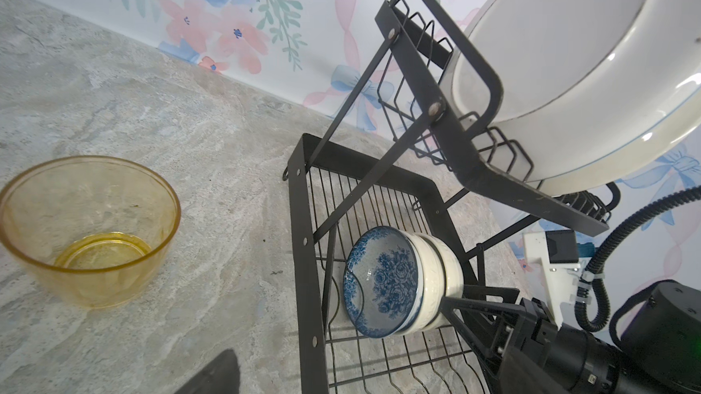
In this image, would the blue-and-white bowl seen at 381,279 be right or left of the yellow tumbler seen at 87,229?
right
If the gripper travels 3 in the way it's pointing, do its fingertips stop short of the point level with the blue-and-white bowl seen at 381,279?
yes
